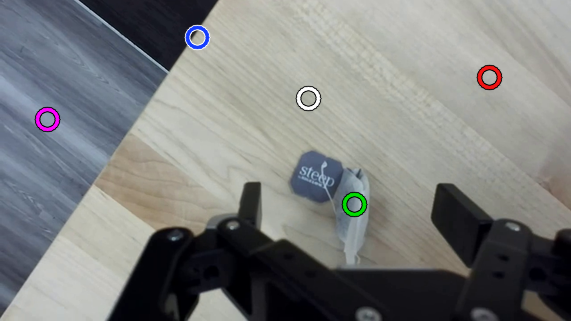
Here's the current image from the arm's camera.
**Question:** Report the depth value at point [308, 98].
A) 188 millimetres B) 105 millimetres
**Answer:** A) 188 millimetres

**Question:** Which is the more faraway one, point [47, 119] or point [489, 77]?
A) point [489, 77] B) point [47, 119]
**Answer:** B) point [47, 119]

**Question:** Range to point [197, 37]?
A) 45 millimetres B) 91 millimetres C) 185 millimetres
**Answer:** C) 185 millimetres

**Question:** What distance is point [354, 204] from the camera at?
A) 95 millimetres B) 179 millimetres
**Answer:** B) 179 millimetres

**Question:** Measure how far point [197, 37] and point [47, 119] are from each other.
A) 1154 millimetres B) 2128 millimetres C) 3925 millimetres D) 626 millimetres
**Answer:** A) 1154 millimetres

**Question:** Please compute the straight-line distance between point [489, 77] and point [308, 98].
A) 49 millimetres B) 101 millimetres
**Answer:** B) 101 millimetres

